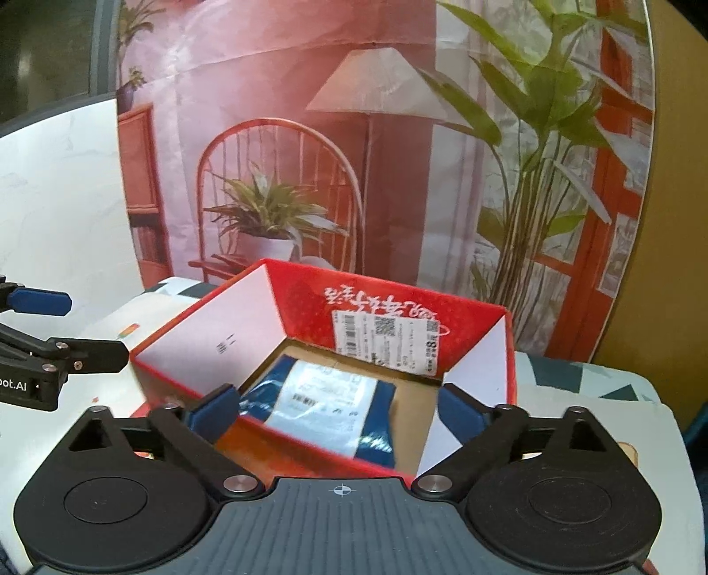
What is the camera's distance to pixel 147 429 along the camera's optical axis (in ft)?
0.249

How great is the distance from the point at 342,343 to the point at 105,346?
29.8 centimetres

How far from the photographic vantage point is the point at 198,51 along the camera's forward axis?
0.504 m

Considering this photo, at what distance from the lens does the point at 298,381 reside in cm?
33.4

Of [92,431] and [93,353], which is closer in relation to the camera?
[92,431]

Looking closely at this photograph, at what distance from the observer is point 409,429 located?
33.2 centimetres

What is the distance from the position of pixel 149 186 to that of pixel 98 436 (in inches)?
34.24

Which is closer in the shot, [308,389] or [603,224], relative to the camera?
[308,389]

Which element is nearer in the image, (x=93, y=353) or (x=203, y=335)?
(x=93, y=353)

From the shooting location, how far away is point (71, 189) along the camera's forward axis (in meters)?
0.783

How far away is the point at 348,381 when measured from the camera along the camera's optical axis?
342mm

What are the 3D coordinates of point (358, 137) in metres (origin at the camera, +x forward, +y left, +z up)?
(0.509, -0.033, 0.292)

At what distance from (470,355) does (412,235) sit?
0.290 metres

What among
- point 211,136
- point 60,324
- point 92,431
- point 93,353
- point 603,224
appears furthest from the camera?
point 60,324

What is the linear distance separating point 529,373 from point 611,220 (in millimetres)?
298

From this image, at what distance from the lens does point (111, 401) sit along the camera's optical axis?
346 mm

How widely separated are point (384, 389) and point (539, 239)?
0.372 metres

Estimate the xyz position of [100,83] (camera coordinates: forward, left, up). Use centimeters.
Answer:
(76.3, 88.6, 83.9)

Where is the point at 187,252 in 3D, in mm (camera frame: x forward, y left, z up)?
(795, 396, 148)

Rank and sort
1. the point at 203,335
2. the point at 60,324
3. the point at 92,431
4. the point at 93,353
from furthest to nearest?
the point at 60,324 → the point at 203,335 → the point at 93,353 → the point at 92,431

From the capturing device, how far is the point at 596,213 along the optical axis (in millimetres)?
402

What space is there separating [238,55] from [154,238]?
54.6 centimetres

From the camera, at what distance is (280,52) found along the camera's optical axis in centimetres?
46.5
